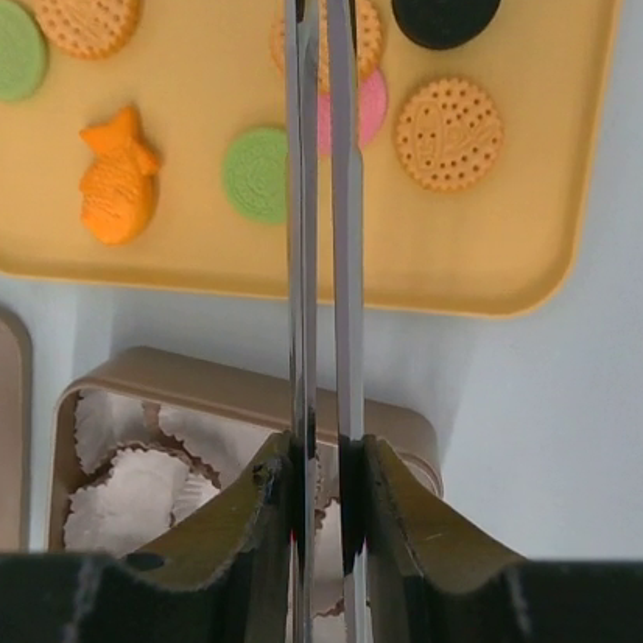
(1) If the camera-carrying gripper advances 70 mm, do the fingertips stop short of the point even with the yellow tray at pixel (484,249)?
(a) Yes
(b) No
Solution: a
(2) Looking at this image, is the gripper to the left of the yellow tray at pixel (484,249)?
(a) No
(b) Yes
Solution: b
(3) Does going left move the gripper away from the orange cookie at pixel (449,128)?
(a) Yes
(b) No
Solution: a
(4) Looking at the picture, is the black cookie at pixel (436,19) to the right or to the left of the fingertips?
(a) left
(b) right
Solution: b
